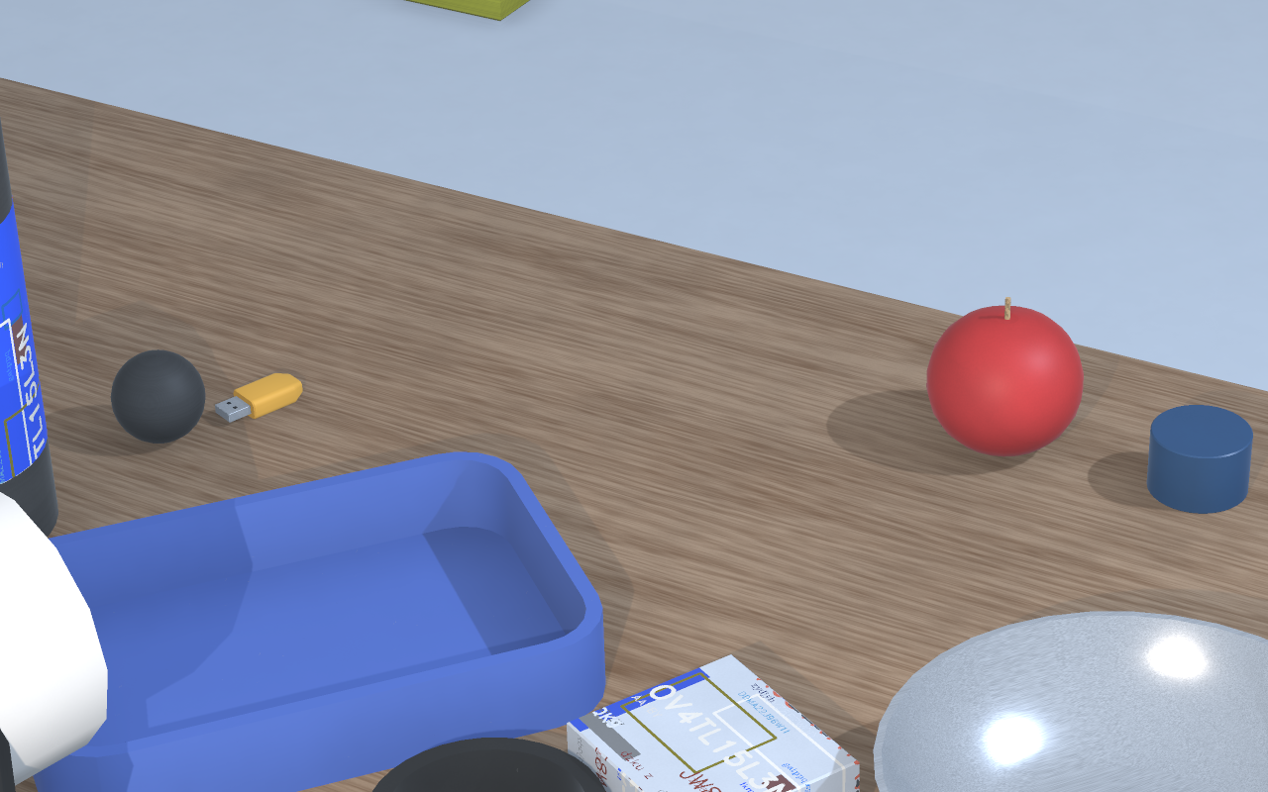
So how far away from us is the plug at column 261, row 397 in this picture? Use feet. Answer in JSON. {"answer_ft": 4.7}
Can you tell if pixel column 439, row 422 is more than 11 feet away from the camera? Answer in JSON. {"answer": false}
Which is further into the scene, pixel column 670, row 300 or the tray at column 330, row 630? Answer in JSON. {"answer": "pixel column 670, row 300"}
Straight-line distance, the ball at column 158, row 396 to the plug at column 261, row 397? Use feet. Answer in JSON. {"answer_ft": 0.2}
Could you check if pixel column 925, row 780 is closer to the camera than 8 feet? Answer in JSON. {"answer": true}
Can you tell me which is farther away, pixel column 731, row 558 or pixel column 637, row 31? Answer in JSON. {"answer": "pixel column 637, row 31"}
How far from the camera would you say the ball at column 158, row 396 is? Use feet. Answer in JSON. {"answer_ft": 4.6}
